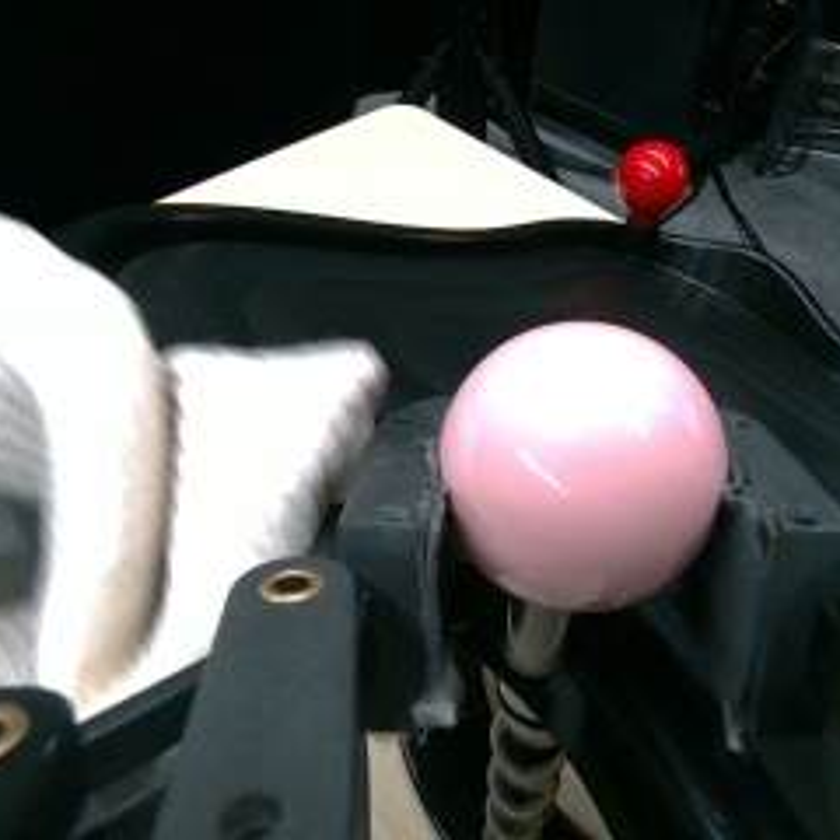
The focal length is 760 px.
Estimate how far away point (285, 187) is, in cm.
56.0
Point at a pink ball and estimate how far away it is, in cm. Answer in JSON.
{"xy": [582, 467], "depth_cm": 7.5}
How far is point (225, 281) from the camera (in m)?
0.192
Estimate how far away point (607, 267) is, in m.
0.322
